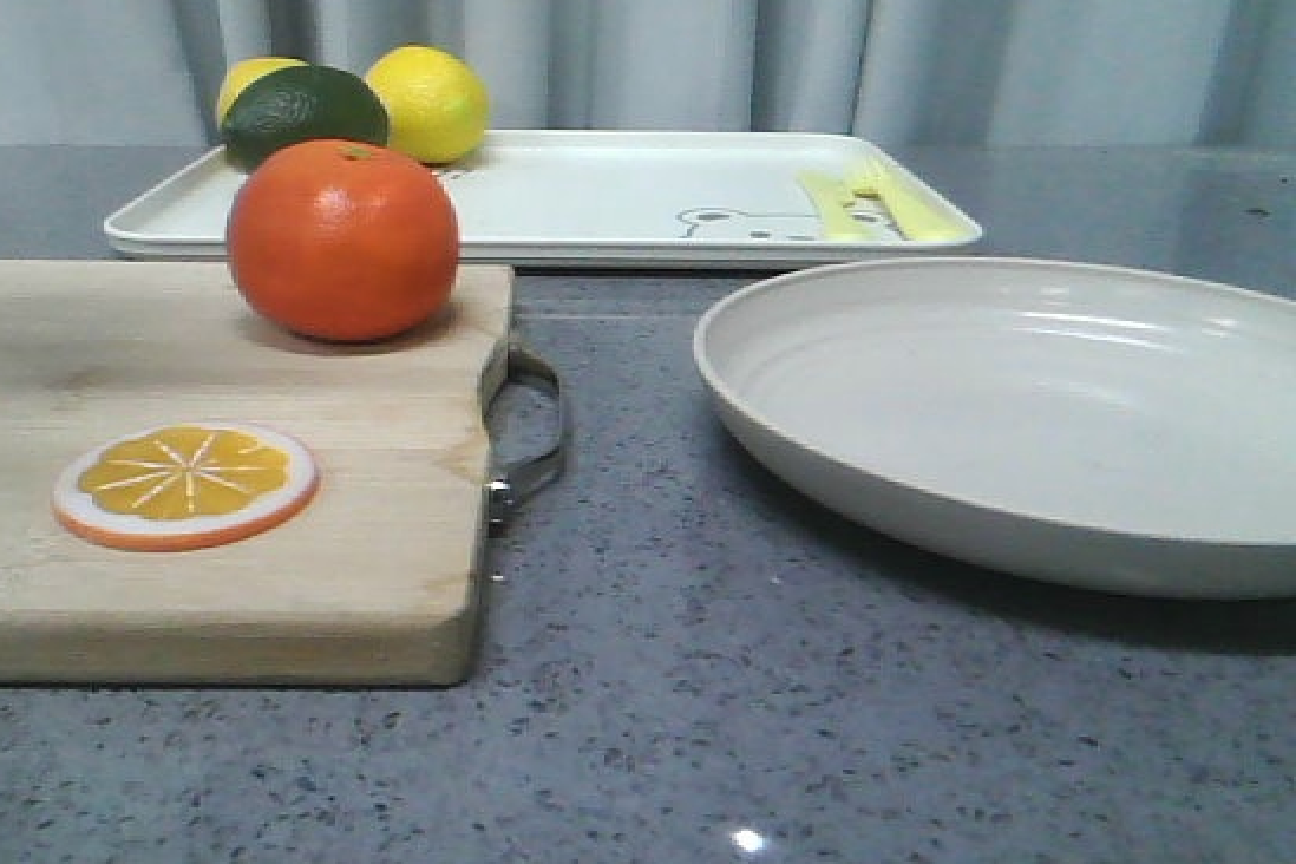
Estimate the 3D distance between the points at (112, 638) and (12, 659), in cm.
2.0
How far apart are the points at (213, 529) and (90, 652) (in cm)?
3.4
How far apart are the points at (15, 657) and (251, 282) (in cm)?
14.8
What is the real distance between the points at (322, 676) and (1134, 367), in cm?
28.2
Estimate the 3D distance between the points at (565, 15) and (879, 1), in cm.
21.0
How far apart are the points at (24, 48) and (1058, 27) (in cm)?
67.8
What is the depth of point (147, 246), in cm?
48.0
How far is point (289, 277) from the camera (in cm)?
33.3
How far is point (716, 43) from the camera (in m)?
0.730
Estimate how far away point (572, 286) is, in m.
0.483
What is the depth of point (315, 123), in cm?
57.0
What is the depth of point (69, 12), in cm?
71.8
